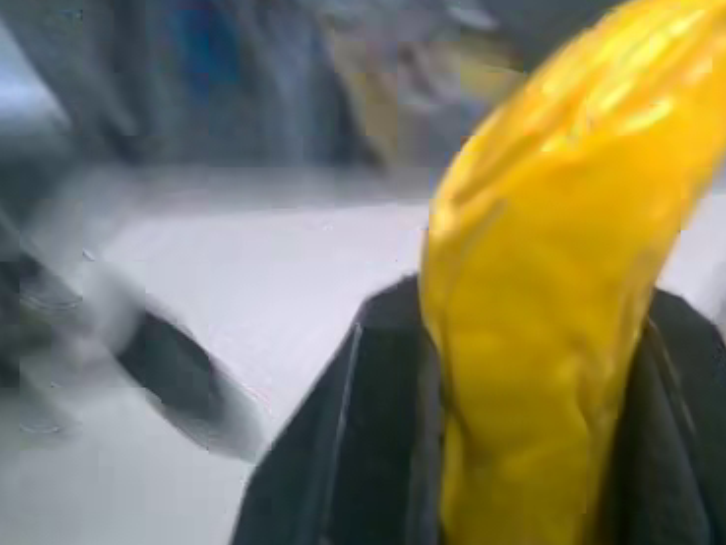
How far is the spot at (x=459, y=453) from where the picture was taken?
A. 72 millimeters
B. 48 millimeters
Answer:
A.
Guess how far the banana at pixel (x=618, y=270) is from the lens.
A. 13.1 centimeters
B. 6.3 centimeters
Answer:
B.
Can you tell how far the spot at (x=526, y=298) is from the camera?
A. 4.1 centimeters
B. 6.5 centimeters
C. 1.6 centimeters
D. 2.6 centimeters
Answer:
B.
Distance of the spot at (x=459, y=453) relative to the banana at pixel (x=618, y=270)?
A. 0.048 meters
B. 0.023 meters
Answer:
B.
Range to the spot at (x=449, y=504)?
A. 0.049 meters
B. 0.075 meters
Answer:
B.
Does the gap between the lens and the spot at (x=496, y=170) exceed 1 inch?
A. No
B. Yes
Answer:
B.
